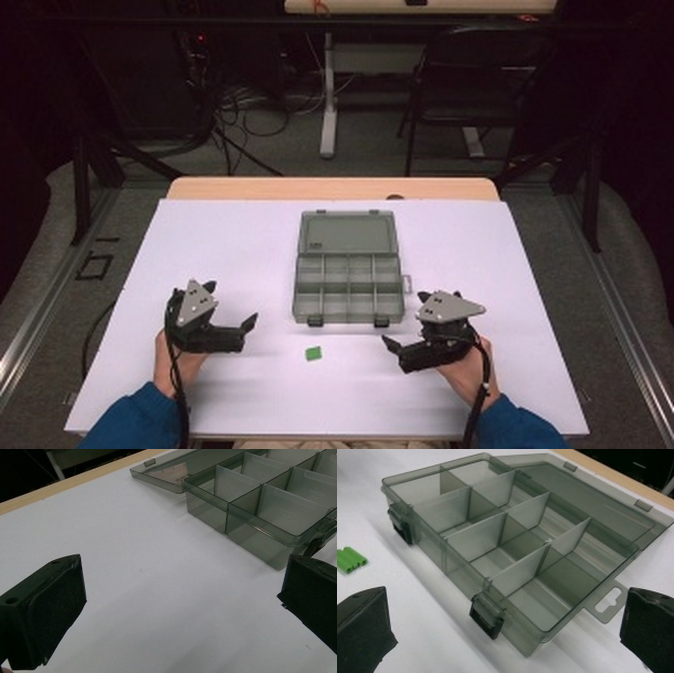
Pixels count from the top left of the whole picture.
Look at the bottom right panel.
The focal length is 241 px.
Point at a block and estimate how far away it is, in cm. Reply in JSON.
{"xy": [347, 559], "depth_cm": 20.0}
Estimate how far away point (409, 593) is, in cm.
19.2
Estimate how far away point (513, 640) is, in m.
0.168
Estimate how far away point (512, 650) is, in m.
0.172
